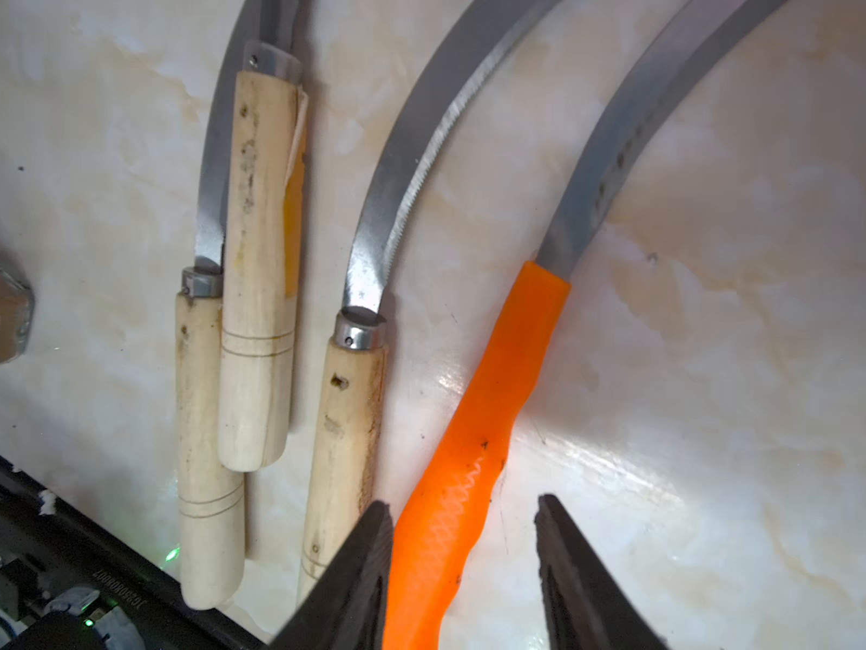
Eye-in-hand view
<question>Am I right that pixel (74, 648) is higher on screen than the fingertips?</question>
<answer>no</answer>
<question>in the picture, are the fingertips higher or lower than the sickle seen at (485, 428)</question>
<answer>lower</answer>
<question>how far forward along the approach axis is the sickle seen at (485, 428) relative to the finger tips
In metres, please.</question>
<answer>roughly 0.027 m</answer>
